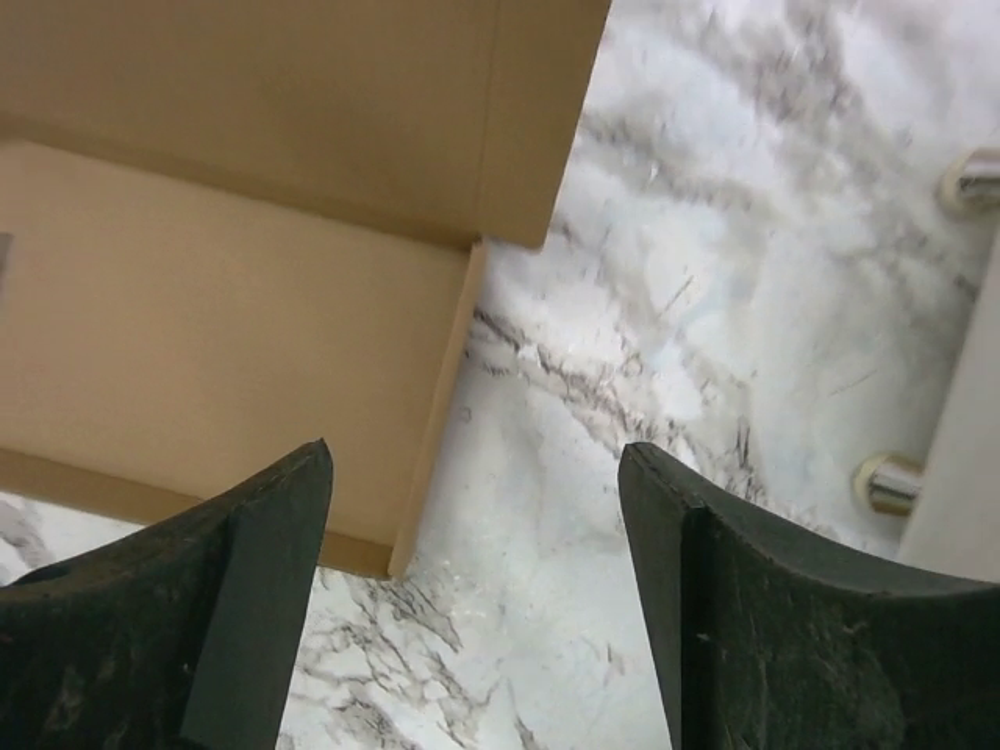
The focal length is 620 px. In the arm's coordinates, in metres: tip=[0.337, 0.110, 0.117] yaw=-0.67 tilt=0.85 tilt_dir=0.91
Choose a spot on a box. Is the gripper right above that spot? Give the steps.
Box: pixel (252, 188)
Where the gripper would land: (486, 414)
Error right in the image ~ -0.093 m
Error up in the image ~ 0.092 m
Image right, in the arm's axes = (cos(yaw), sin(yaw)) = (cos(-0.67), sin(-0.67)) = (0.784, -0.621)
Image up, in the arm's axes = (-sin(yaw), cos(yaw)) = (0.621, 0.784)
Move = error right * image right + error up * image up = -0.093 * (0.784, -0.621) + 0.092 * (0.621, 0.784) = (-0.016, 0.130) m
Target = tip + move = (0.337, 0.110) + (-0.016, 0.130) = (0.321, 0.240) m
Distance to move = sqrt((-0.016)**2 + 0.130**2) = 0.131 m
Lined up (within 0.02 m)? 0.131 >= 0.02, so no
